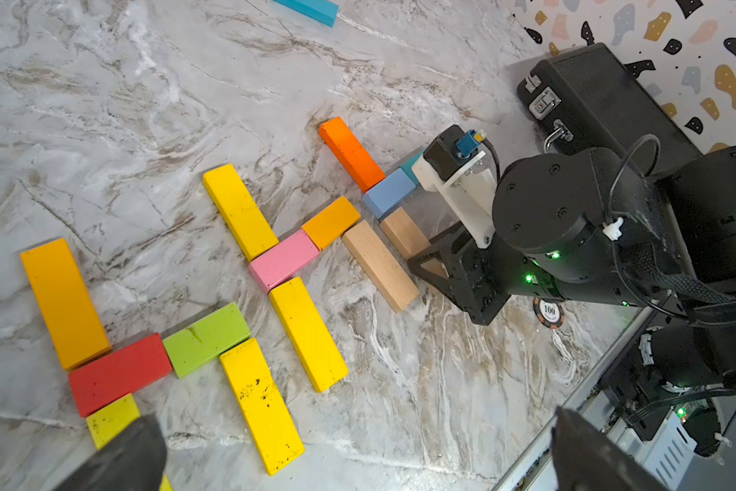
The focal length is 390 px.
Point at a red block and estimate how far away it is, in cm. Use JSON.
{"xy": [132, 367], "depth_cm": 28.2}
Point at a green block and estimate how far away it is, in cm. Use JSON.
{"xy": [194, 345], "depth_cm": 30.3}
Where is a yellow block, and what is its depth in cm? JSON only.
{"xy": [264, 408], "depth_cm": 29.9}
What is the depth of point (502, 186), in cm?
25.1
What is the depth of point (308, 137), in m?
0.45
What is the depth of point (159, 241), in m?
0.34
